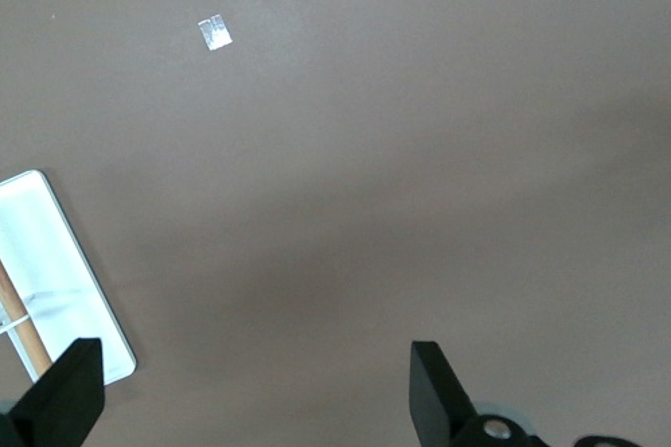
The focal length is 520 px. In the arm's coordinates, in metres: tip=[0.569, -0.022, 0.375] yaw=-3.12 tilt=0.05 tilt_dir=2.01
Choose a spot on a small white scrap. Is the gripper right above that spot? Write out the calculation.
Small white scrap: at (214, 30)
Going straight down, the gripper lands at: (274, 164)
Gap right in the image ≈ -0.057 m
Gap up in the image ≈ 0.138 m
Image right, in the arm's axes = (cos(yaw), sin(yaw)) = (cos(-3.12), sin(-3.12)) = (-1.000, -0.022)
Image up, in the arm's axes = (-sin(yaw), cos(yaw)) = (0.022, -1.000)
Move = gap right * image right + gap up * image up = -0.057 * (-1.000, -0.022) + 0.138 * (0.022, -1.000) = (0.060, -0.137) m
Target = tip + move = (0.569, -0.022) + (0.060, -0.137) = (0.629, -0.159) m
Distance to move = sqrt(0.060^2 + (-0.137)^2) = 0.150 m
Lined up (within 0.02 m)? 0.150 >= 0.02, so no
